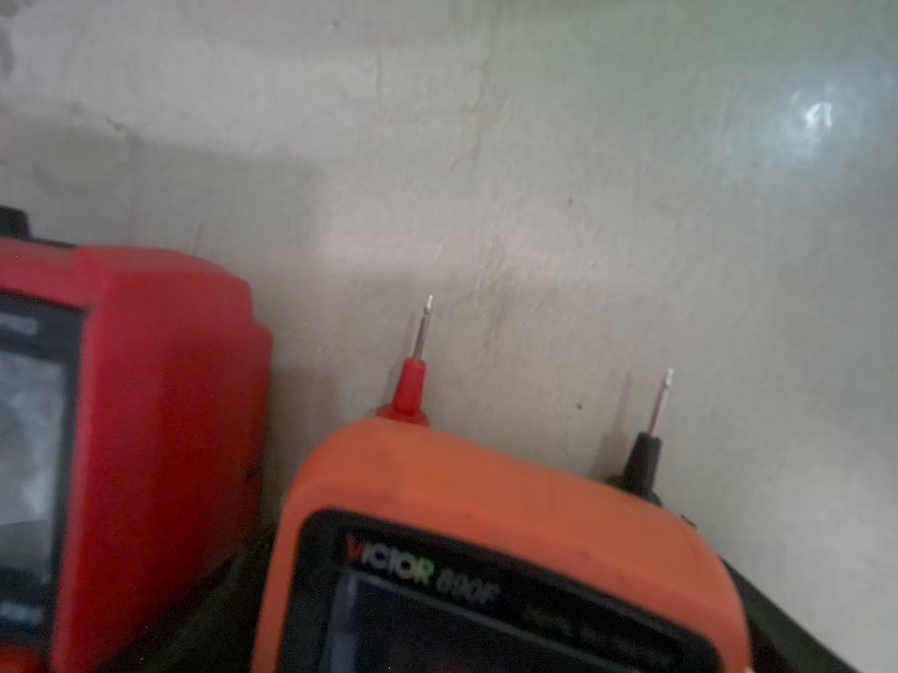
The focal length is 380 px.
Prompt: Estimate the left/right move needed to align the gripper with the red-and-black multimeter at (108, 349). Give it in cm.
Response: 6.1 cm left.

